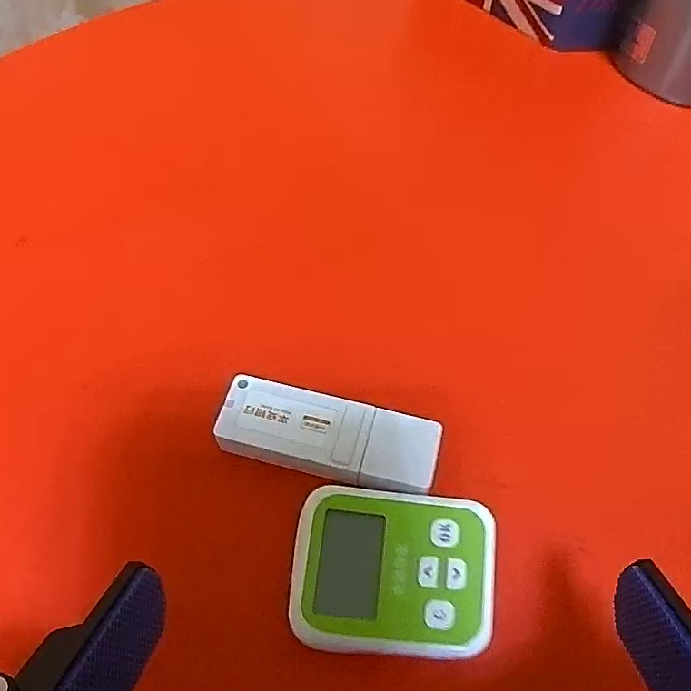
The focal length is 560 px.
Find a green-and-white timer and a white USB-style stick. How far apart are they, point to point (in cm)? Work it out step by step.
Green-and-white timer: pixel (391, 574), depth ≈ 12.7 cm
White USB-style stick: pixel (291, 427), depth ≈ 14.0 cm
Gap across the image ≈ 4.2 cm
Depth gap = 14.0 - 12.7 = 1.3 cm
Distance = √(gap across the image² + depth gap²) = √(4.2² + 1.3²) = 4.4 cm
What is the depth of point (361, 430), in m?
0.141
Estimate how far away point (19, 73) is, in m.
0.246
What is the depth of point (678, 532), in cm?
14.4
